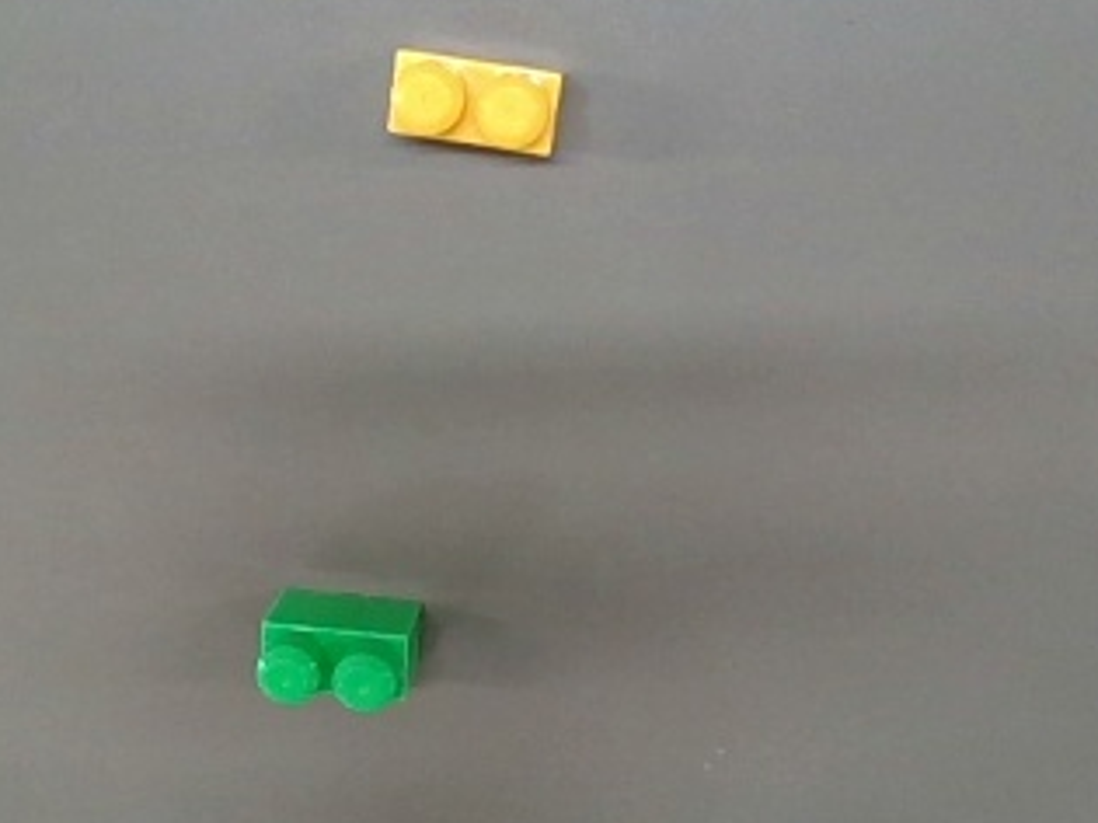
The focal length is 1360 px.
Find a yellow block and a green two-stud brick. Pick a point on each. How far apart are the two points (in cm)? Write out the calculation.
Yellow block: at (475, 102), depth ~ 49.7 cm
Green two-stud brick: at (339, 646), depth ~ 56.3 cm
Offset in the image plane ~ 21.9 cm
Depth offset = 56.3 - 49.7 = 6.6 cm
Distance = sqrt(offset in the image plane**2 + depth offset**2) = sqrt(21.9**2 + 6.6**2) = 22.9 cm
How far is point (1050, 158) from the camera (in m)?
0.53
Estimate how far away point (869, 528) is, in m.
0.57
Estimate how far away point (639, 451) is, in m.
0.57
